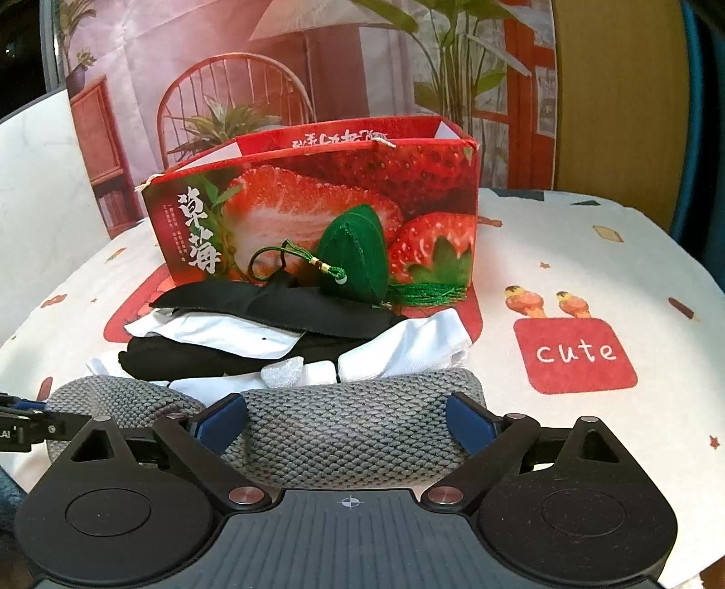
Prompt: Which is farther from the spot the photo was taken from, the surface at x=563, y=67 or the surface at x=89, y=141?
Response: surface at x=89, y=141

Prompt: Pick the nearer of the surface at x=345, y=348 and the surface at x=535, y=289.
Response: surface at x=345, y=348

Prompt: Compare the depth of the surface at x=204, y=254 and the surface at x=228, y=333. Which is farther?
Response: surface at x=204, y=254

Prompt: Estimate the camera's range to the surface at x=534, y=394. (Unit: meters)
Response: 0.201

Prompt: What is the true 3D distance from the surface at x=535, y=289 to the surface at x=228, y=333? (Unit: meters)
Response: 0.271

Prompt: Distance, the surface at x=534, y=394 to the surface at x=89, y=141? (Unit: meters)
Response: 1.160

